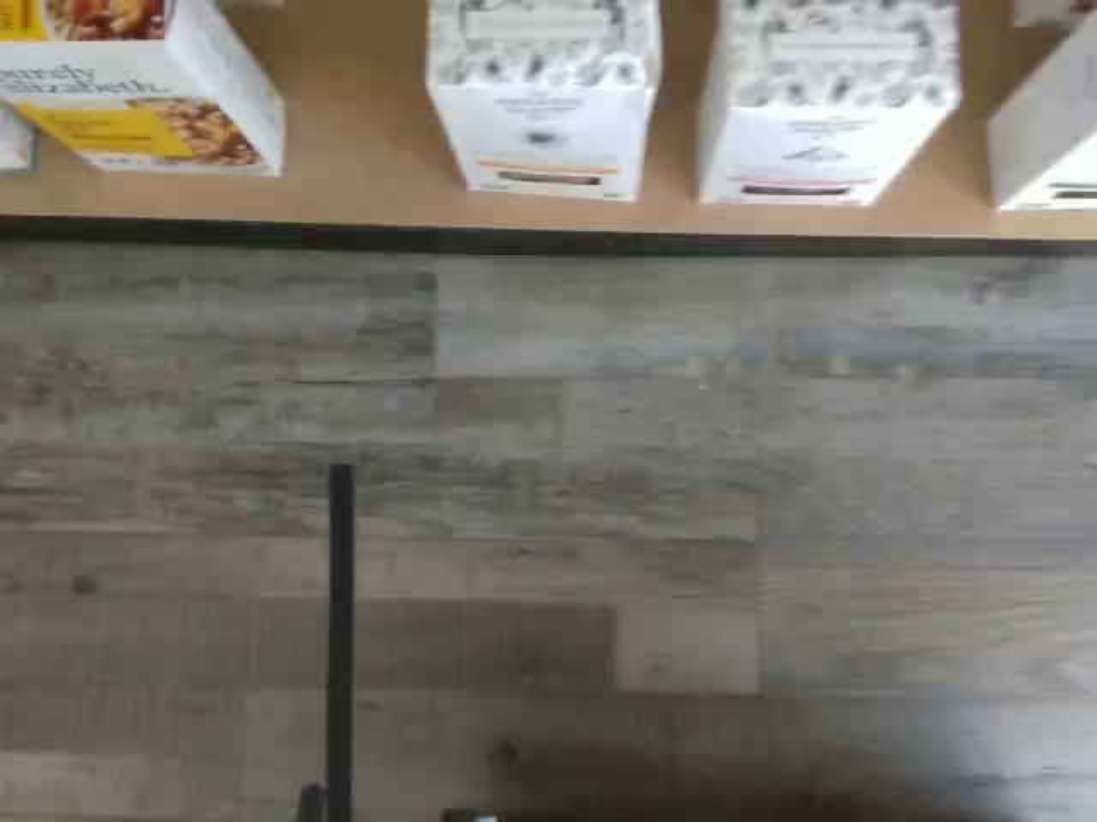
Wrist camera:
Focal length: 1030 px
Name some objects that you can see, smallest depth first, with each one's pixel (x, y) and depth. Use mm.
1. white yellow food box: [818, 101]; 552 mm
2. white yellow food box: [557, 98]; 568 mm
3. white yellow food box: [125, 84]; 590 mm
4. white yellow food box: [1043, 141]; 641 mm
5. white yellow food box: [17, 139]; 721 mm

